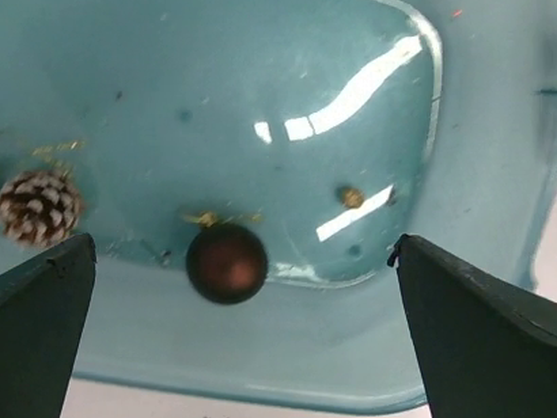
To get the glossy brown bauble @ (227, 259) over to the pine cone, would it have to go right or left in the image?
Left.
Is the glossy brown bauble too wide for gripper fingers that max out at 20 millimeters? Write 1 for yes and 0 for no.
1
